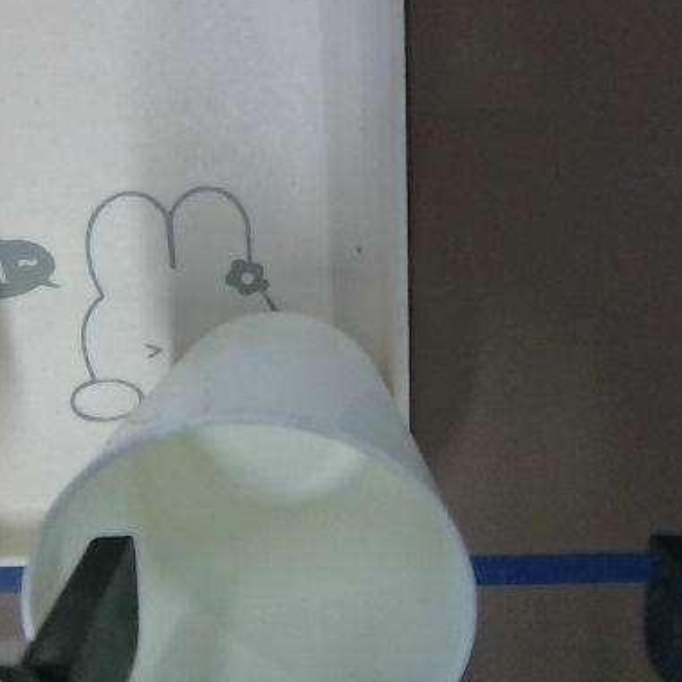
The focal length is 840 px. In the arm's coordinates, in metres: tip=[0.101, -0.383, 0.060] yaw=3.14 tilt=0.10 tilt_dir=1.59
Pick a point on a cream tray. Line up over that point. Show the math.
Cream tray: pixel (258, 33)
Where the gripper would land: (381, 414)
Offset right in the picture ≈ -0.028 m
Offset up in the picture ≈ 0.100 m
Picture right, in the arm's axes = (cos(yaw), sin(yaw)) = (cos(3.14), sin(3.14)) = (-1.000, 0.002)
Picture up, in the arm's axes = (-sin(yaw), cos(yaw)) = (-0.002, -1.000)
Move = offset right × picture right + offset up × picture up = -0.028 × (-1.000, 0.002) + 0.100 × (-0.002, -1.000) = (0.028, -0.100) m
Goal = tip + move = (0.101, -0.383) + (0.028, -0.100) = (0.129, -0.483) m
Length of the move = √(0.028² + (-0.100)²) = 0.104 m
Already lined up (within 0.02 m)? 0.104 ≥ 0.02, so no
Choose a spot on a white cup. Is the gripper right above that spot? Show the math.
White cup: pixel (269, 509)
Where the gripper would land: (381, 414)
Offset right in the picture ≈ -0.031 m
Offset up in the picture ≈ -0.026 m
Picture right, in the arm's axes = (cos(yaw), sin(yaw)) = (cos(3.14), sin(3.14)) = (-1.000, 0.002)
Picture up, in the arm's axes = (-sin(yaw), cos(yaw)) = (-0.002, -1.000)
Move = offset right × picture right + offset up × picture up = -0.031 × (-1.000, 0.002) + (-0.026) × (-0.002, -1.000) = (0.031, 0.026) m
Goal = tip + move = (0.101, -0.383) + (0.031, 0.026) = (0.132, -0.357) m
Length of the move = √(0.031² + 0.026²) = 0.040 m
Lined up (within 0.02 m)? 0.040 ≥ 0.02, so no
